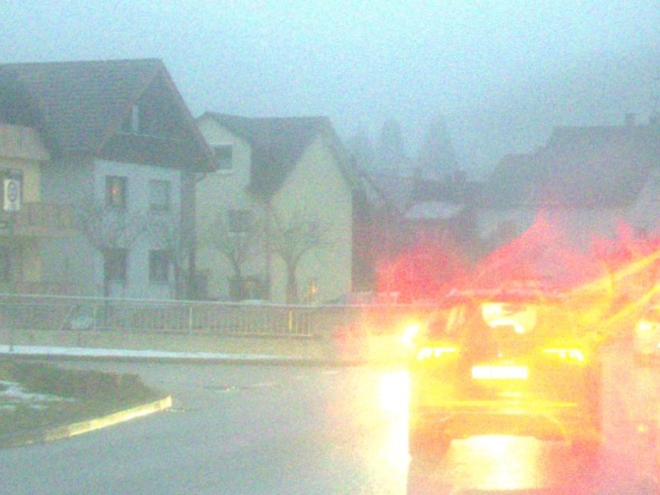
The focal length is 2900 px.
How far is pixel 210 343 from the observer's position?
57058 mm

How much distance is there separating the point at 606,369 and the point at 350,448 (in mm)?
2450

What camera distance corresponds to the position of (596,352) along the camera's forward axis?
26.5 metres

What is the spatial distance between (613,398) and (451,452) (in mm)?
1570

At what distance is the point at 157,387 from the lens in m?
38.4

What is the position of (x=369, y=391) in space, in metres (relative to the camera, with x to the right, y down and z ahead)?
(0.36, 1.31, 26.59)

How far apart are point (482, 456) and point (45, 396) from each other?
435 inches

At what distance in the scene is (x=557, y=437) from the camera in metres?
26.4

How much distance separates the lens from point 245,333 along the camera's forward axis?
2246 inches

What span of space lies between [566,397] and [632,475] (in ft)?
3.06

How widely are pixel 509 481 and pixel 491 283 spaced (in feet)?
5.93

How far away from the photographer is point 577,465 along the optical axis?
2634cm

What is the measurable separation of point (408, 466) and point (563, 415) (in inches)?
59.4

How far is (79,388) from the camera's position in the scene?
3892cm

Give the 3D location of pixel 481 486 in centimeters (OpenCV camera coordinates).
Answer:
(139, 217, 2645)

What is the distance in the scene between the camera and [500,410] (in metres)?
26.5

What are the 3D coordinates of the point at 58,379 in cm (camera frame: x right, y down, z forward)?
(-363, 176, 3898)

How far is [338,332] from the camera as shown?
57199mm
